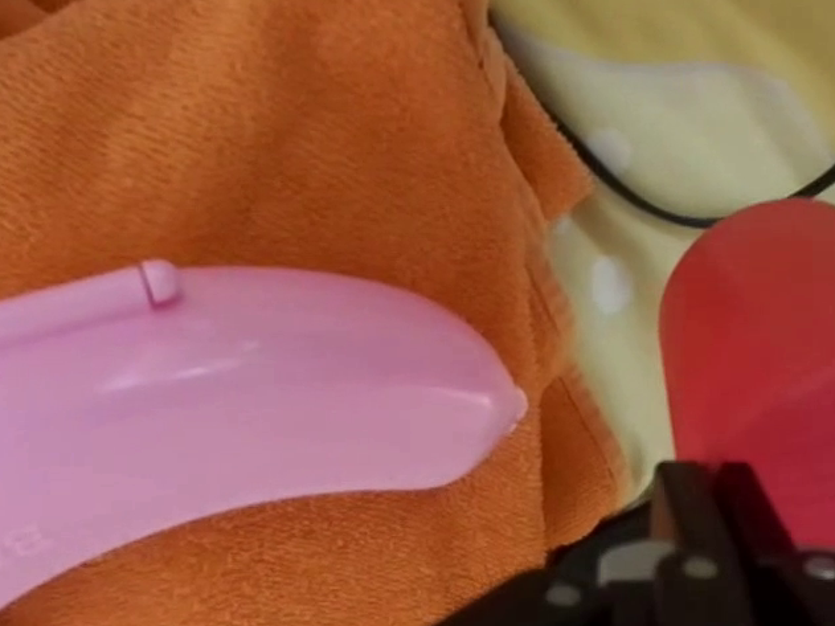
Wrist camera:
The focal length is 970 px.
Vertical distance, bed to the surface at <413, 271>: 3 inches
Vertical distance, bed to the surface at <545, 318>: 2 inches
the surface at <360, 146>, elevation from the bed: 3 inches
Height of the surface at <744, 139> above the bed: 0 inches
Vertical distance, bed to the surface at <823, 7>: 0 inches
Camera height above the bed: 12 inches
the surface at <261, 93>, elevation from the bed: 3 inches
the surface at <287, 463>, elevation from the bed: 5 inches
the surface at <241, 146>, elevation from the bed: 3 inches
